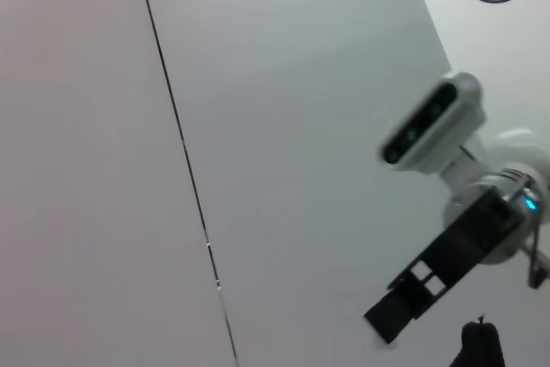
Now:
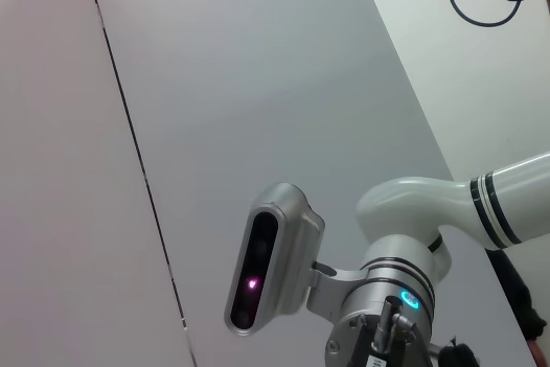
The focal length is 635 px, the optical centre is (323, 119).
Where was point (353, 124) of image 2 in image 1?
[386, 90]
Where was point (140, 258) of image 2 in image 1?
[177, 212]
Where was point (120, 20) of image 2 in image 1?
out of view
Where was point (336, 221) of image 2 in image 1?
[365, 184]
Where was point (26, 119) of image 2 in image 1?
[71, 75]
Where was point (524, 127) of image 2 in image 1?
out of view
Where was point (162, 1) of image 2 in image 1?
out of view
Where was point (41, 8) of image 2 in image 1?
out of view
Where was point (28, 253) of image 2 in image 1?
[73, 201]
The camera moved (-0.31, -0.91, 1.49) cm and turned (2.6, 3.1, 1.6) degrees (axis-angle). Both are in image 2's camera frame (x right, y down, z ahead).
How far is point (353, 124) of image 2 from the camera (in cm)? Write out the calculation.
Match in image 1: (386, 90)
Lens distortion: small
With the camera's turn undone = (386, 90) rotated by (-2.6, -3.1, -1.6) degrees = (351, 118)
Parallax in y = 118 - 124 = -6 px, too small to triangulate
Estimated depth ≈ 89.3 cm
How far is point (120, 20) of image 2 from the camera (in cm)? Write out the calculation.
Match in image 1: out of view, so can't triangulate
Estimated depth ≈ 102.5 cm
